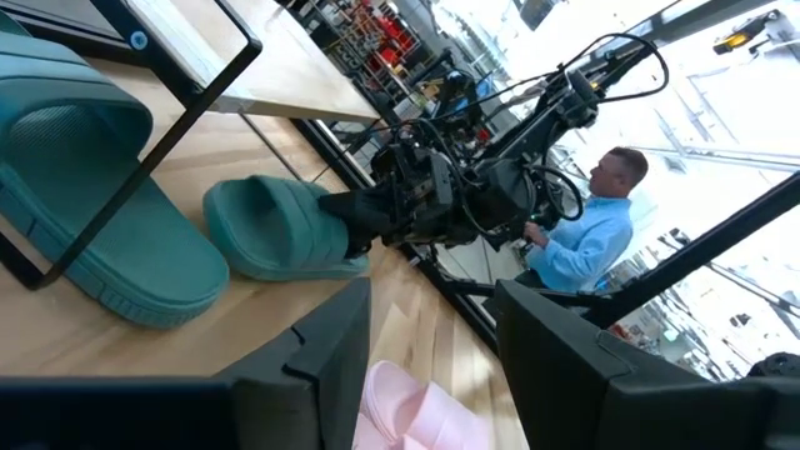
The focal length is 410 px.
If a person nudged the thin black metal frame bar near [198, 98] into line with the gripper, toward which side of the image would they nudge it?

right

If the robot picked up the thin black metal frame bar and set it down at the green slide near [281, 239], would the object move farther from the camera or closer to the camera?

farther

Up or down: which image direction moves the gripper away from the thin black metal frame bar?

down

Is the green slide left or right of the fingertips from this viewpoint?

left

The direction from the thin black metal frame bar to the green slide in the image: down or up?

down

